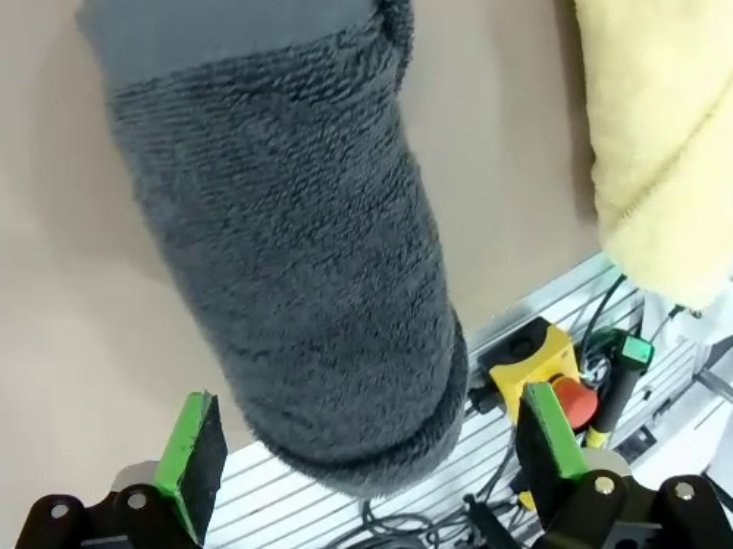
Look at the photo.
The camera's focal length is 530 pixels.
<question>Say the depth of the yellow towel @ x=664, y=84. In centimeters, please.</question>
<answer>It's about 17.4cm away.</answer>
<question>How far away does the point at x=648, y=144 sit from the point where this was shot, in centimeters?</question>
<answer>The point at x=648, y=144 sits about 19.3cm away.</answer>
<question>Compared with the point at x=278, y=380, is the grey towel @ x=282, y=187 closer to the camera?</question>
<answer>yes</answer>
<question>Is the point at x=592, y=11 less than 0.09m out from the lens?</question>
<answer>no</answer>
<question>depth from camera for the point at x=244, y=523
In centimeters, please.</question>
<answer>About 46.9cm from the camera.</answer>
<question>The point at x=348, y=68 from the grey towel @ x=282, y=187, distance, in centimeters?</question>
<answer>My estimate is 2.9cm.</answer>
